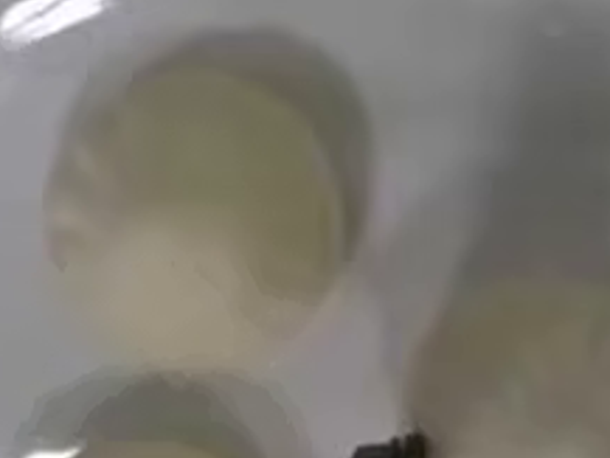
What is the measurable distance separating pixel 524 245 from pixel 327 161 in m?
0.06

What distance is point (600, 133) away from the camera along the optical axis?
261 mm

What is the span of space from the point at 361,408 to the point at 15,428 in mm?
97

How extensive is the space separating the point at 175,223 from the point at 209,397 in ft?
0.18

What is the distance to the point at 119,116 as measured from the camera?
26.4 cm

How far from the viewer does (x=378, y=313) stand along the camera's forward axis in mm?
275

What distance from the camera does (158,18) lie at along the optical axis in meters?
0.27

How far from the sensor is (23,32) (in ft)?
0.88

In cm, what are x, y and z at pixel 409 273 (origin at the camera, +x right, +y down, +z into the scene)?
(3.1, 1.3, 27.4)

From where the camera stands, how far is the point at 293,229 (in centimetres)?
26.1

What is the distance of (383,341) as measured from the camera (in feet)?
0.90

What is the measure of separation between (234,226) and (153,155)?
2.8cm

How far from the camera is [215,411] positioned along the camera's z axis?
0.28m

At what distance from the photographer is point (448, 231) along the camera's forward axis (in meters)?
0.27

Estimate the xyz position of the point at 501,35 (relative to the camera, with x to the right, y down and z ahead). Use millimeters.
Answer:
(56, -55, 261)

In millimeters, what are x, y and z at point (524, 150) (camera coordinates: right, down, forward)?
(64, -23, 267)
